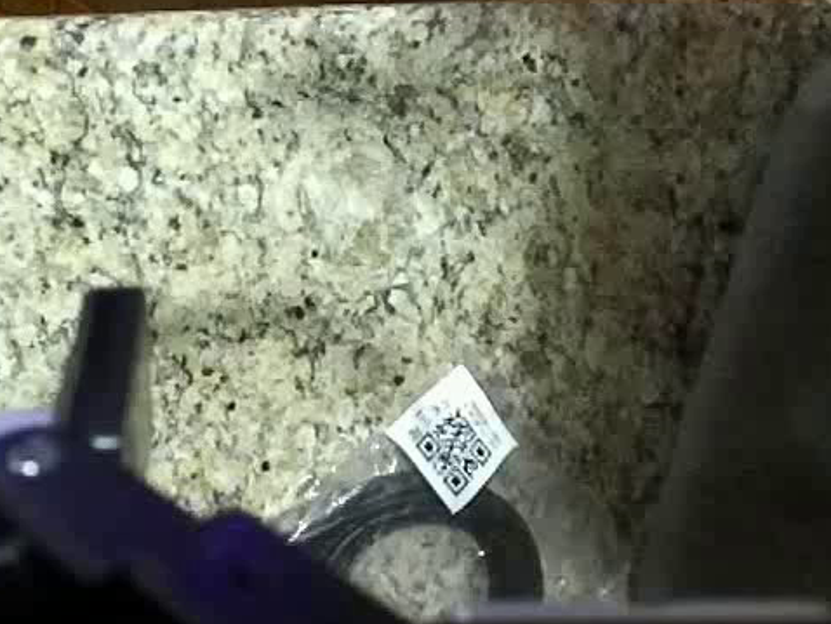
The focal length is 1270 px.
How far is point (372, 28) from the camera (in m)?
0.592
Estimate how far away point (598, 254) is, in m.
0.626
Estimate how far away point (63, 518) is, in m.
0.107
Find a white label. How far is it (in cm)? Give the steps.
Location: (452, 435)
Edge pixels: (423, 397), (489, 478)
Size in pixels = sqrt((489 - 423)^2 + (478 - 397)^2) = 104 px
True size: about 5.0 cm
Distance from the camera = focal length * true size / size in pixels = 1270 * 5.0 / 104 = 61.1 cm
